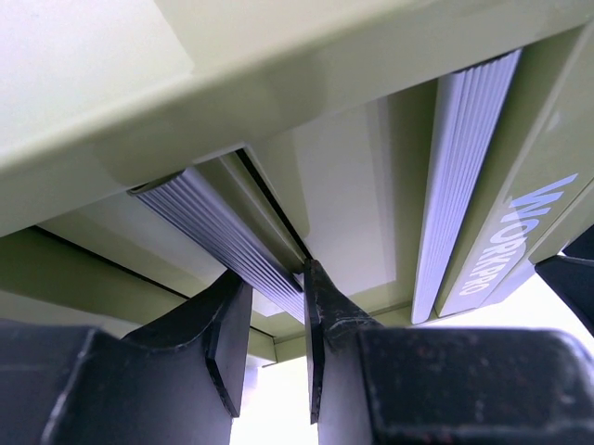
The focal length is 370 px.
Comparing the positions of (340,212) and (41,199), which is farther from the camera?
(340,212)

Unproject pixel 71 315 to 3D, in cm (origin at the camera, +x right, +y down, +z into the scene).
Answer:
(-6.8, 2.8, 11.2)

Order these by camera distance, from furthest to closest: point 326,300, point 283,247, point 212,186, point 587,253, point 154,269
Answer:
point 587,253 > point 154,269 > point 283,247 > point 326,300 > point 212,186

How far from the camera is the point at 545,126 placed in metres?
0.07

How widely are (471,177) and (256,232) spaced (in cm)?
5.7

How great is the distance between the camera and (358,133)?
3.46 inches

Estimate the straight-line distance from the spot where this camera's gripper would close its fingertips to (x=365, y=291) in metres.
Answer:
0.08

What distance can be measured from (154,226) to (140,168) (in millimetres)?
55

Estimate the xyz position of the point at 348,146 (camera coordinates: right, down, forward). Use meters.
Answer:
(0.015, -0.020, 0.092)

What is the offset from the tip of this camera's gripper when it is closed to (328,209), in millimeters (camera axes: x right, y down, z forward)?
(18, -22, -32)

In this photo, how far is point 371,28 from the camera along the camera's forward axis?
4.7cm

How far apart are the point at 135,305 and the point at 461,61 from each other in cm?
13.1

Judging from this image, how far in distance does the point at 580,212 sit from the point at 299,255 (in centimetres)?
10.0

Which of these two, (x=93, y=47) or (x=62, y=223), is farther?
(x=62, y=223)

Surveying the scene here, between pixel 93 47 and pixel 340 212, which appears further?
pixel 340 212

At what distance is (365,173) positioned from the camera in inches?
4.09

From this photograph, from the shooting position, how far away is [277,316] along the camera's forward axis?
0.678 feet

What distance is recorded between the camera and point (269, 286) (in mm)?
126

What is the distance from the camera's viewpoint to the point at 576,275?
171 millimetres

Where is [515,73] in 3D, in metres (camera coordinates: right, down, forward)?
(0.042, -0.028, 0.067)

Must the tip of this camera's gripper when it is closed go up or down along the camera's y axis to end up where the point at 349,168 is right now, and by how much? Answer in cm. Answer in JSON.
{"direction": "up", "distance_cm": 3.3}

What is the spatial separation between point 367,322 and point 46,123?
6.9 centimetres

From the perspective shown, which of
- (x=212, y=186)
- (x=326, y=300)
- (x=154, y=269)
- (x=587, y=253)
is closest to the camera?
(x=212, y=186)

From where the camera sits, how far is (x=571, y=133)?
0.258 ft

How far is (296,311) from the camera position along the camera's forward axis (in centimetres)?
8.9

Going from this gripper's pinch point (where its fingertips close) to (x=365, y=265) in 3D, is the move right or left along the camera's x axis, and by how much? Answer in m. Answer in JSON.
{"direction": "right", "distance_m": 0.041}

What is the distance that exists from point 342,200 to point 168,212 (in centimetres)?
5.8
